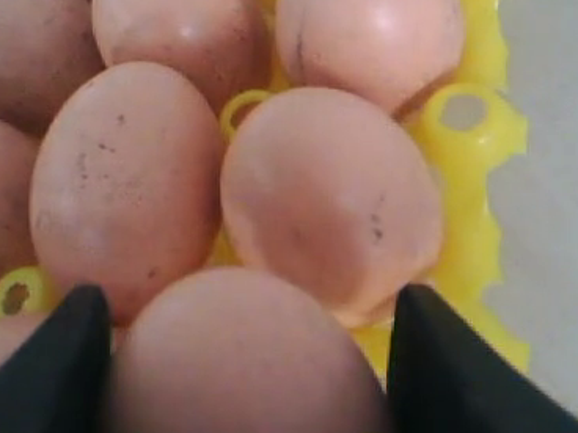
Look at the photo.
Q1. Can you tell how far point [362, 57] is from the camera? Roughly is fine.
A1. Maybe 0.16 m.

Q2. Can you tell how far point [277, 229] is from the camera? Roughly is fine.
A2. Maybe 0.14 m.

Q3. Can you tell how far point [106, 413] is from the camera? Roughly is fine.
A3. Maybe 0.10 m.

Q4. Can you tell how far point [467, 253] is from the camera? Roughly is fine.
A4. Maybe 0.16 m.

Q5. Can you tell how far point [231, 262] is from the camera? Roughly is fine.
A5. Maybe 0.17 m.

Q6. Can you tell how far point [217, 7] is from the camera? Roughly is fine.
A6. Maybe 0.18 m.

